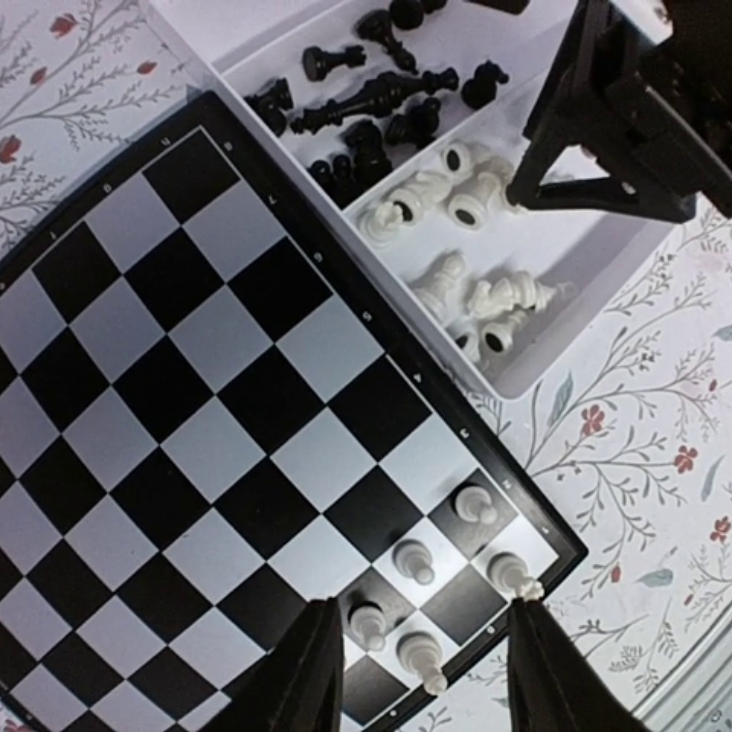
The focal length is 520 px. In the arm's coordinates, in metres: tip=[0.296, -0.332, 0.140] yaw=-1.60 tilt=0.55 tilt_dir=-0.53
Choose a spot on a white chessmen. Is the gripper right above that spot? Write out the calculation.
White chessmen: at (420, 651)
Going straight down, the gripper lands at: (346, 495)
Gap right in the picture ~ 0.028 m
Gap up in the picture ~ -0.073 m
Picture right, in the arm's axes = (cos(yaw), sin(yaw)) = (cos(-1.60), sin(-1.60)) = (-0.029, -1.000)
Picture up, in the arm's axes = (-sin(yaw), cos(yaw)) = (1.000, -0.029)
Move = gap right * picture right + gap up * picture up = 0.028 * (-0.029, -1.000) + (-0.073) * (1.000, -0.029) = (-0.074, -0.026) m
Goal = tip + move = (0.296, -0.332) + (-0.074, -0.026) = (0.222, -0.358) m
Distance to move = sqrt((-0.074)**2 + (-0.026)**2) = 0.078 m
Lined up (within 0.02 m)? 0.078 >= 0.02, so no
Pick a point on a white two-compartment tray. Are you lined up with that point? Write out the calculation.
White two-compartment tray: at (240, 44)
Going straight down, the gripper lands at: (346, 495)
Gap right in the picture ~ -0.055 m
Gap up in the picture ~ 0.208 m
Picture right, in the arm's axes = (cos(yaw), sin(yaw)) = (cos(-1.60), sin(-1.60)) = (-0.029, -1.000)
Picture up, in the arm's axes = (-sin(yaw), cos(yaw)) = (1.000, -0.029)
Move = gap right * picture right + gap up * picture up = -0.055 * (-0.029, -1.000) + 0.208 * (1.000, -0.029) = (0.210, 0.049) m
Goal = tip + move = (0.296, -0.332) + (0.210, 0.049) = (0.506, -0.283) m
Distance to move = sqrt(0.210**2 + 0.049**2) = 0.216 m
Lined up (within 0.02 m)? 0.216 >= 0.02, so no
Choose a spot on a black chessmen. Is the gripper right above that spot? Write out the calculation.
Black chessmen: at (322, 61)
Going straight down, the gripper lands at: (346, 495)
Gap right in the picture ~ -0.014 m
Gap up in the picture ~ 0.196 m
Picture right, in the arm's axes = (cos(yaw), sin(yaw)) = (cos(-1.60), sin(-1.60)) = (-0.029, -1.000)
Picture up, in the arm's axes = (-sin(yaw), cos(yaw)) = (1.000, -0.029)
Move = gap right * picture right + gap up * picture up = -0.014 * (-0.029, -1.000) + 0.196 * (1.000, -0.029) = (0.196, 0.008) m
Goal = tip + move = (0.296, -0.332) + (0.196, 0.008) = (0.492, -0.324) m
Distance to move = sqrt(0.196**2 + 0.008**2) = 0.196 m
Lined up (within 0.02 m)? 0.196 >= 0.02, so no
